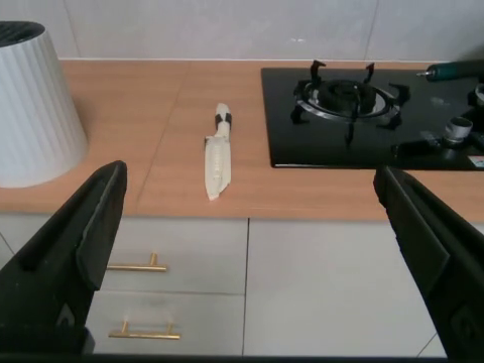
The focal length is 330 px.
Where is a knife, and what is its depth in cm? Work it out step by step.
Position in the image: (216, 142)
Edges: (204, 151), (230, 151)
Apparent size = 230 - 204 = 26 px
True size ≈ 3.9 cm
Depth = focal length · true size / apparent size = 330 · 3.9 / 26 = 49.5 cm
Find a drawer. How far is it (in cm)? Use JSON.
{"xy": [205, 317], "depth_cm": 62.6}
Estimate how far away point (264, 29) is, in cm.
82.1
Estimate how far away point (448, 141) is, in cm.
53.9
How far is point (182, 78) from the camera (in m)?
0.772
